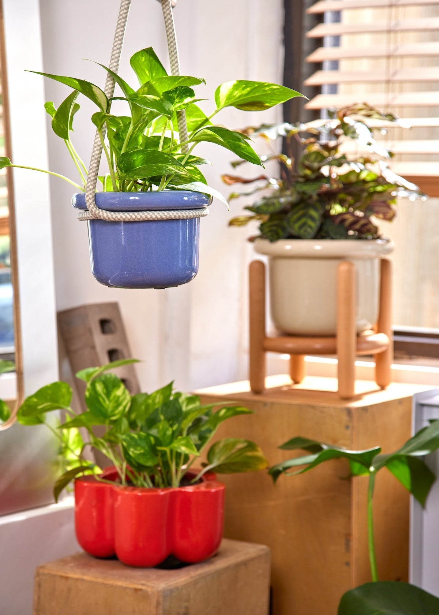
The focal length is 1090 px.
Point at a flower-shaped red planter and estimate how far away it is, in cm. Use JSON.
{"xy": [149, 521], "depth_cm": 152.9}
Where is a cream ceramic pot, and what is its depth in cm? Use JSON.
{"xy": [319, 282], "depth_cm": 177.8}
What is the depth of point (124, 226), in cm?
106.8
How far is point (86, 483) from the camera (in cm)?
157.9
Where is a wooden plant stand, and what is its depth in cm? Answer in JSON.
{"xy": [325, 343], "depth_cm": 175.8}
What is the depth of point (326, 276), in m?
1.772
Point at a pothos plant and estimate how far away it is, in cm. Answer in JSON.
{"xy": [139, 431], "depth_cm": 158.7}
